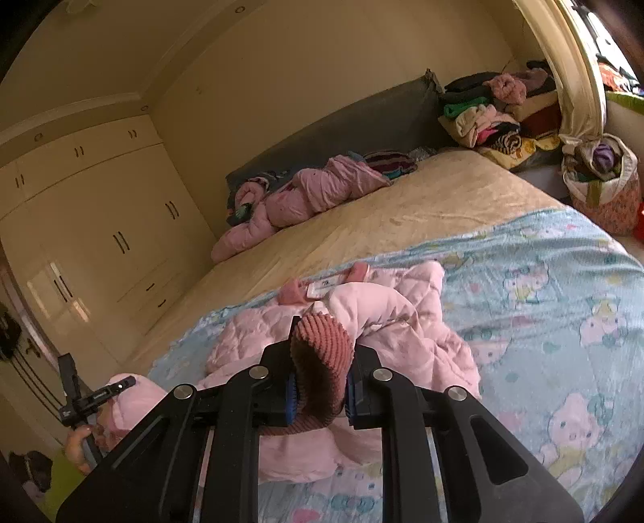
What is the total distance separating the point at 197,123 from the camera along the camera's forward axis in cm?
220.3

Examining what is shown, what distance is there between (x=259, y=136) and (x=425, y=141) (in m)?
1.533

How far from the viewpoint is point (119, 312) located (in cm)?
164.1

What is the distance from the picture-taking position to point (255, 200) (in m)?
1.724

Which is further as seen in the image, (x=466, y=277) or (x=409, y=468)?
(x=466, y=277)

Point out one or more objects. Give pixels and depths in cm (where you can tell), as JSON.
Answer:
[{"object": "full bag", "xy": [600, 189]}, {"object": "ribbed hem", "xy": [322, 342], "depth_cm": 7.9}, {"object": "bunched jacket", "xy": [403, 318]}]

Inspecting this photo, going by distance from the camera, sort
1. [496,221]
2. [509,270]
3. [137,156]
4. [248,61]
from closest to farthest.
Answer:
[509,270], [496,221], [248,61], [137,156]

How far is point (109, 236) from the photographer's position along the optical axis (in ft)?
5.525

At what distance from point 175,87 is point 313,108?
5.990ft

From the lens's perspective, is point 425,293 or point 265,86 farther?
point 265,86

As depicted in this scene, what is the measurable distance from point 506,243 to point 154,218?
2.861 m

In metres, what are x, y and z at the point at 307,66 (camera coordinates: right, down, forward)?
(-0.117, -1.786, 1.689)

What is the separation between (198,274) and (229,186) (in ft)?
3.522

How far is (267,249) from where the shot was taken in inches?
54.32

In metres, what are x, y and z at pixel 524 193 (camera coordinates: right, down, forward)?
(0.602, -0.211, 0.524)

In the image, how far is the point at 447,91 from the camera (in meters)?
1.187

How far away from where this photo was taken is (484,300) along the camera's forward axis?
1.127ft

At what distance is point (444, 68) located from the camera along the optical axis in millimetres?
1384
